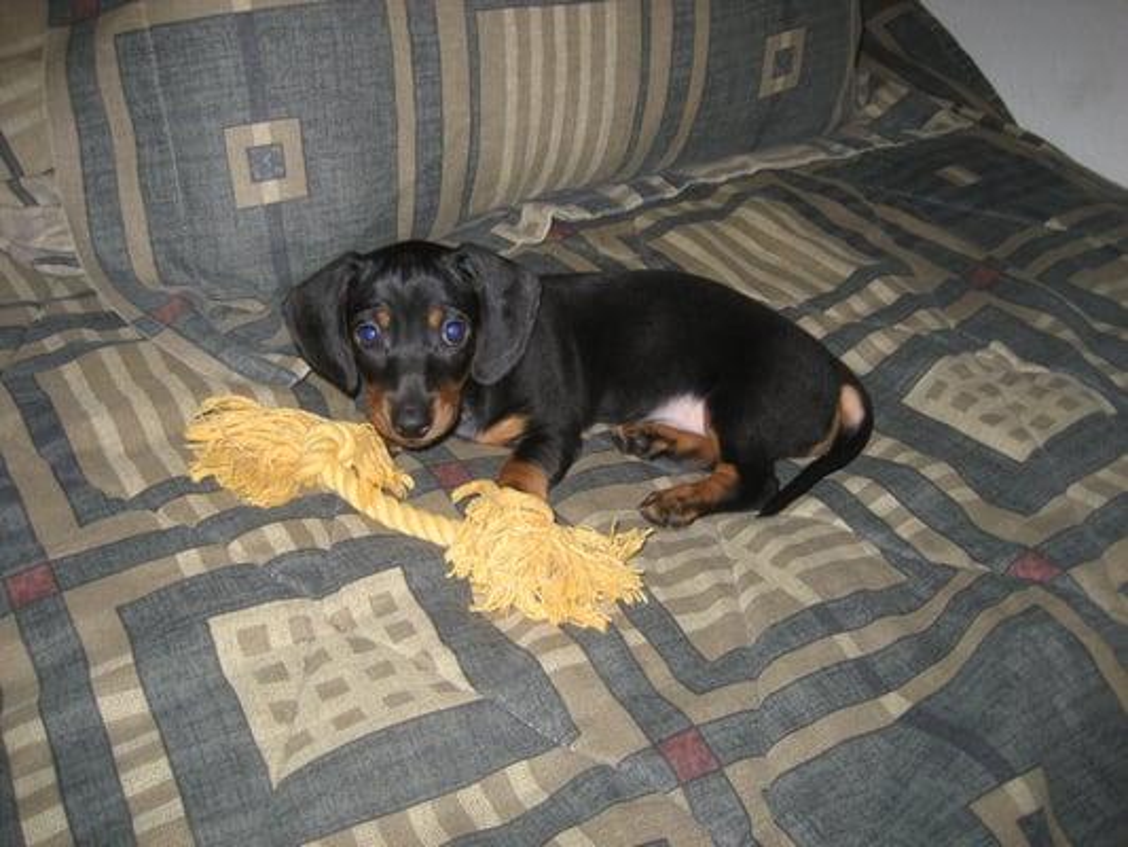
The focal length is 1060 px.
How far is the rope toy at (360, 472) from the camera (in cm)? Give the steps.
Opposite edges: (185, 428), (643, 600)
Physical span ≈ 21.7 cm
Span in the image = sqrt((643 - 185)^2 + (600 - 428)^2) = 489 px
Distance = focal length * physical span / span in the image = 1060 * 21.7 / 489 = 47.0 cm
